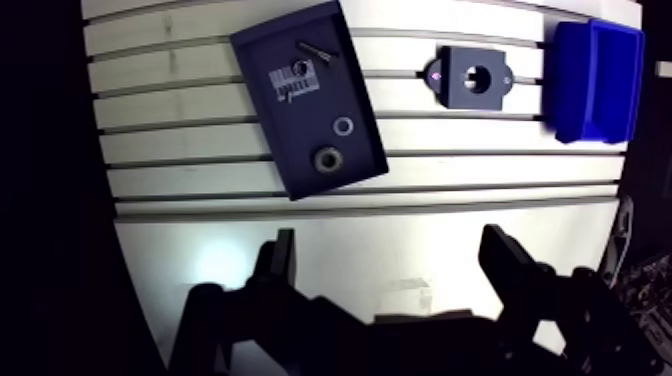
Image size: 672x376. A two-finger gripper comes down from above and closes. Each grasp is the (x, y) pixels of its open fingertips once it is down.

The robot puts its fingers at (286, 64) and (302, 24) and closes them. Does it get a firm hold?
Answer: No

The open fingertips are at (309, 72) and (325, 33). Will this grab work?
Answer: Yes

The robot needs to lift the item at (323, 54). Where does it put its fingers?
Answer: [[310, 66], [323, 39]]

